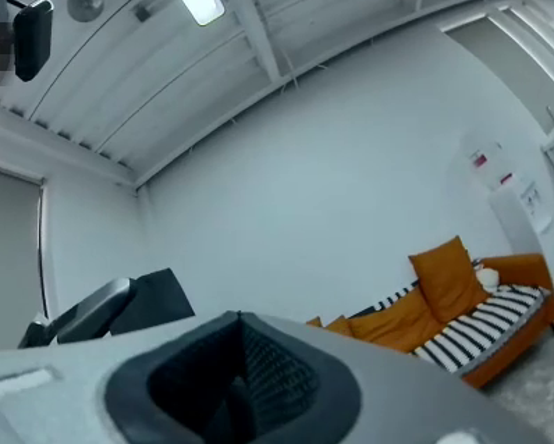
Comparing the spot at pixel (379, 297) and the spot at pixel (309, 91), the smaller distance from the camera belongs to the spot at pixel (379, 297).
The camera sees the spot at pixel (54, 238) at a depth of 1.03 meters.
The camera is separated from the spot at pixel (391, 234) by 1.59 meters.
